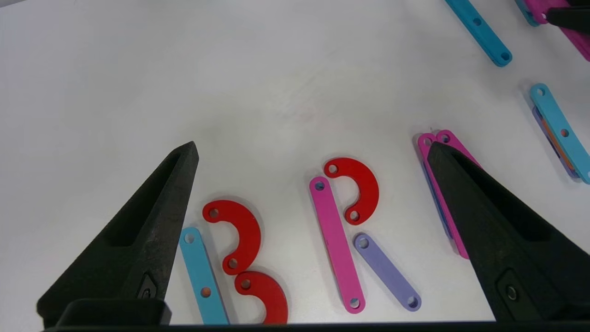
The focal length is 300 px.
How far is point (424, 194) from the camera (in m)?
0.30
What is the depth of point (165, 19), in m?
0.33
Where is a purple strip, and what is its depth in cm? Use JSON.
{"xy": [386, 271], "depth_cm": 28.5}
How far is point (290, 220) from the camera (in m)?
0.29
